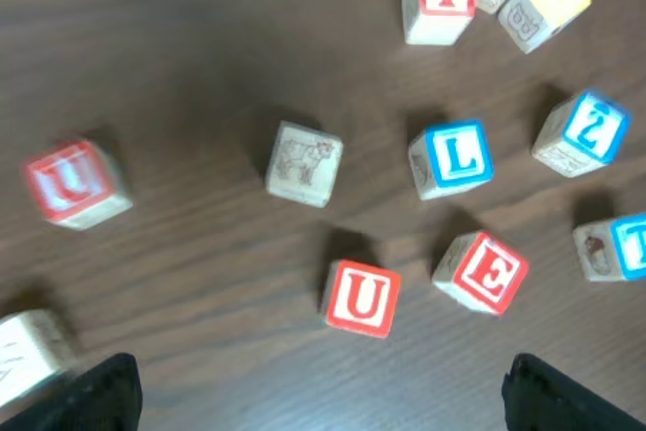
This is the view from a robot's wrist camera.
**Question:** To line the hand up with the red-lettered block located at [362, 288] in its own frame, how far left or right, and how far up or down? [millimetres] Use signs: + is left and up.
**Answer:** (-20, -53)

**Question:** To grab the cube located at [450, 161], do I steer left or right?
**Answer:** right

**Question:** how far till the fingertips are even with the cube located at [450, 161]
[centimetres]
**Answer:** 14.8

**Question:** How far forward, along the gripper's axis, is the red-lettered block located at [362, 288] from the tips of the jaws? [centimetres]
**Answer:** 10.9

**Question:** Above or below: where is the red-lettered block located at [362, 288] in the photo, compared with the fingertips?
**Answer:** above

